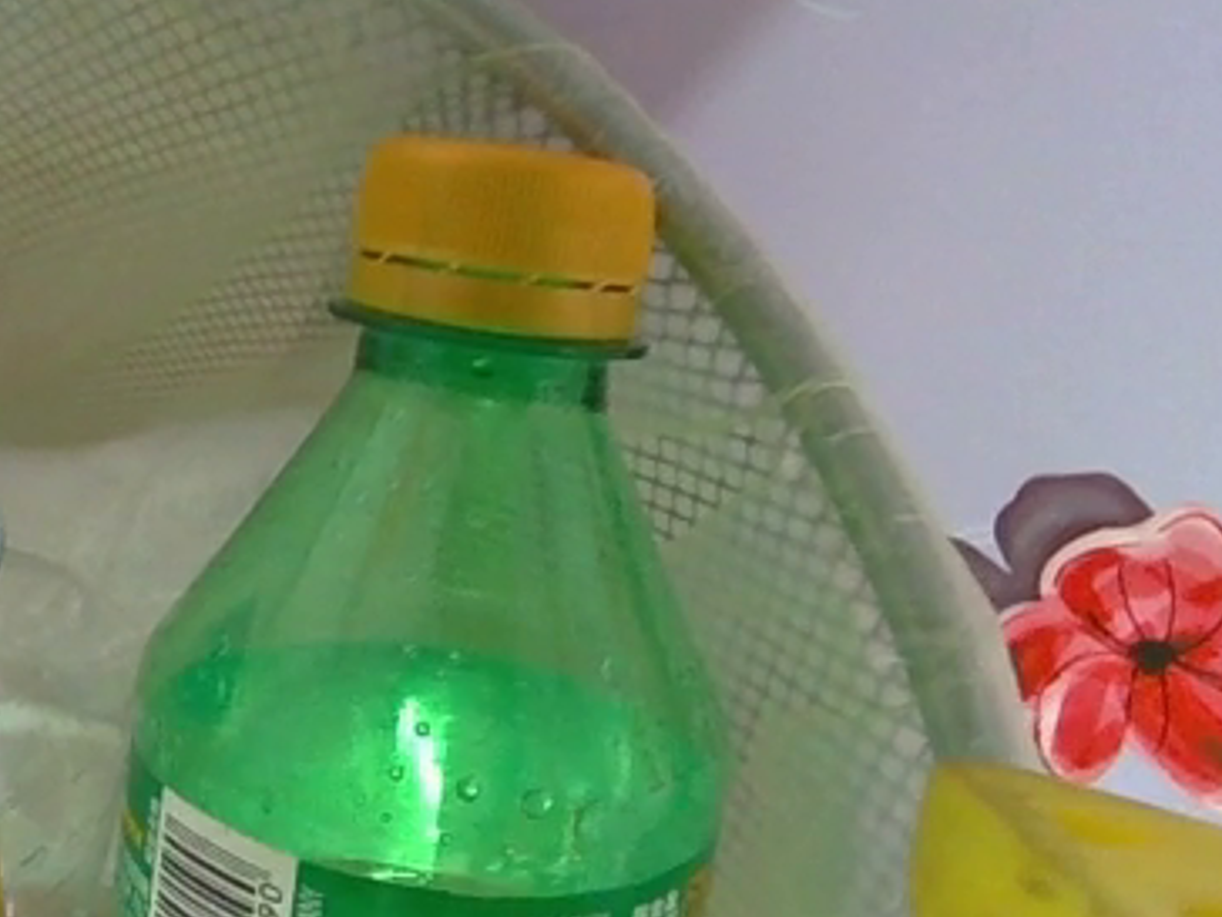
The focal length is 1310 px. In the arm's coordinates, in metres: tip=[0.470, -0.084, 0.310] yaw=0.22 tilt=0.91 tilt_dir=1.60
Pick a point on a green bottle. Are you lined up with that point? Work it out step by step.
Green bottle: at (421, 764)
Where the gripper would land if it went straight down: (396, 860)
Gap right in the image ~ 0.003 m
Gap up in the image ~ 0.008 m
Image right, in the arm's axes = (cos(yaw), sin(yaw)) = (cos(0.22), sin(0.22)) = (0.976, 0.218)
Image up, in the arm's axes = (-sin(yaw), cos(yaw)) = (-0.218, 0.976)
Move = gap right * image right + gap up * image up = 0.003 * (0.976, 0.218) + 0.008 * (-0.218, 0.976) = (0.001, 0.008) m
Target = tip + move = (0.470, -0.084) + (0.001, 0.008) = (0.471, -0.076) m
Length of the move = sqrt(0.001**2 + 0.008**2) = 0.008 m
Lined up (within 0.02 m)? 0.008 < 0.02, so yes
